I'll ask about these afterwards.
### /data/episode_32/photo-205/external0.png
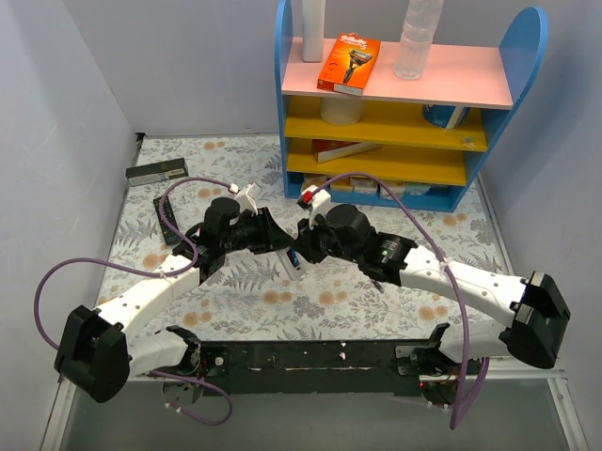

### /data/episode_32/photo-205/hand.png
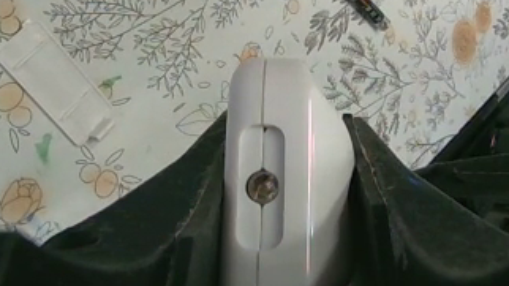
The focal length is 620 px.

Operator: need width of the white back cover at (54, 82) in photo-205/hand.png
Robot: 0.9 in.
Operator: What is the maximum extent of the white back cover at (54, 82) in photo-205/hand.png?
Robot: 2.3 in.
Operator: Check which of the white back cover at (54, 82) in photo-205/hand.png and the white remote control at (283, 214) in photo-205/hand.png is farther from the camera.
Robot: The white back cover.
